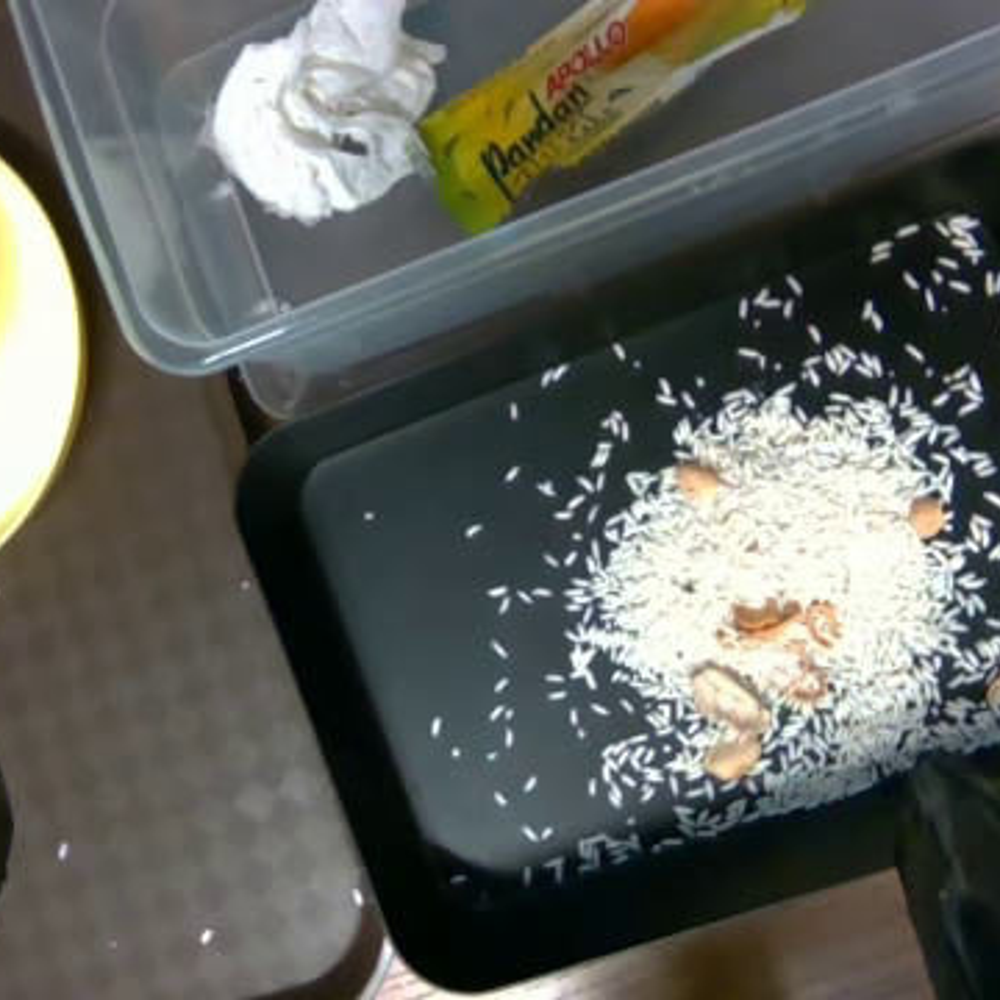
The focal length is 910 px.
As pictured, are the gripper fingers to the right or the left of the small yellow-green plastic snack wrapper near (626, 54)?
left

do the fingertips overshoot the small yellow-green plastic snack wrapper near (626, 54) when the gripper goes 100 millimetres forward? Reply YES or NO.
NO

Work out the camera-relative left/right, up/down and forward/back move that takes the small yellow-green plastic snack wrapper near (626, 54) to the spot where the black tray near (484, 940) is. I need it in mm.
left: 45 millimetres; down: 289 millimetres; forward: 8 millimetres

